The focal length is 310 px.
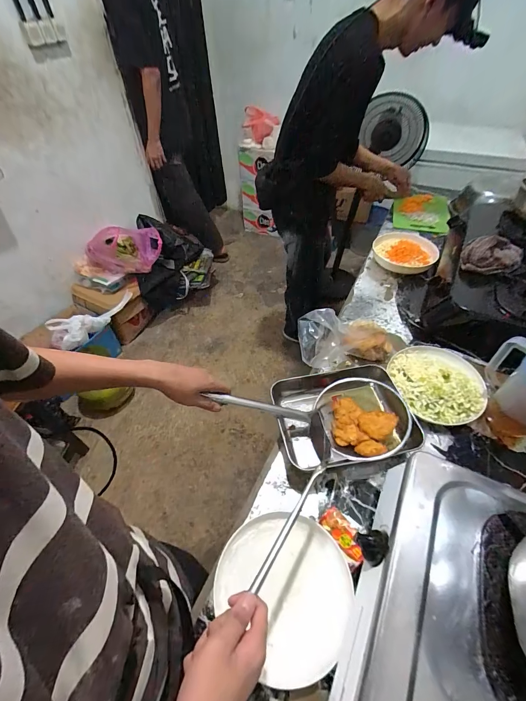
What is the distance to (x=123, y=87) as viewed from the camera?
1.998m

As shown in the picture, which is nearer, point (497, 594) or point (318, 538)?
point (497, 594)

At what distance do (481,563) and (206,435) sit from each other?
1.303 meters

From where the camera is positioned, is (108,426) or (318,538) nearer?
(318,538)

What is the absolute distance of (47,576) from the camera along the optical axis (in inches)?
8.68

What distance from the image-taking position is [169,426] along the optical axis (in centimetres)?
158.5

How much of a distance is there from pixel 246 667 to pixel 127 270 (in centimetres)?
185.8

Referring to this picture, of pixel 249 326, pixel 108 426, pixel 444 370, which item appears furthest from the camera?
pixel 249 326

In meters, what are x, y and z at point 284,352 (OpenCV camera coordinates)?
(0.137, 0.012, 1.913)

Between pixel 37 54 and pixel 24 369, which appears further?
pixel 37 54

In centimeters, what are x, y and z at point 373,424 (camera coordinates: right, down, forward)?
(20.7, 14.0, 57.8)

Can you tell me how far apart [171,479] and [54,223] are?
1.524 metres

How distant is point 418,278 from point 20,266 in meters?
1.897

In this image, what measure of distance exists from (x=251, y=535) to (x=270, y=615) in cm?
10.1

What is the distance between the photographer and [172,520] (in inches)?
50.86

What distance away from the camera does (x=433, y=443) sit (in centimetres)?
58.3

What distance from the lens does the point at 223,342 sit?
6.624 feet

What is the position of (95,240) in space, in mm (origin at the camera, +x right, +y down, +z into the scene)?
(-917, -606, 1691)

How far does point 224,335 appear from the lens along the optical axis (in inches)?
80.09

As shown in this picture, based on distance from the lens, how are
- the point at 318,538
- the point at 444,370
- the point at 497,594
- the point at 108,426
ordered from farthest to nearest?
the point at 108,426 → the point at 444,370 → the point at 318,538 → the point at 497,594

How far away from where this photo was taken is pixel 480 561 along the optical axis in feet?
1.200

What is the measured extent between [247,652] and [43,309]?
1.952 meters

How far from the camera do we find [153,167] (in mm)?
2159
